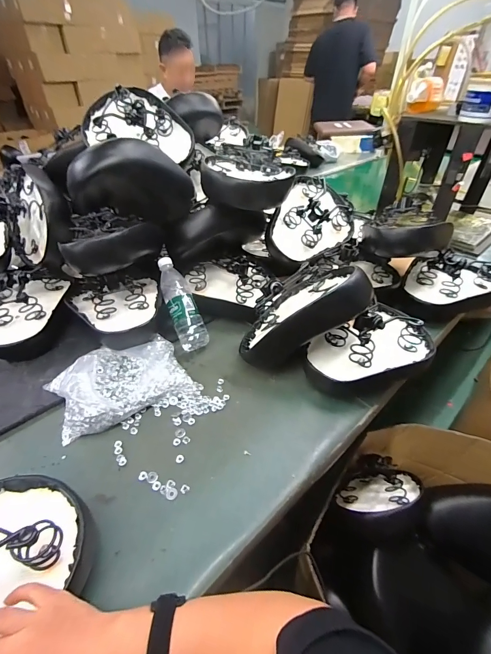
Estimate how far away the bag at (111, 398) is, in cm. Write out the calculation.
Endpoints: (62, 443), (193, 381)
True size ~ 28.6 cm
Size in the image = sqrt((193 - 62)**2 + (443 - 381)**2) = 145 px
Focal length ~ 310 px
Depth = focal length * true size / size in the image = 310 * 28.6 / 145 = 61.1 cm
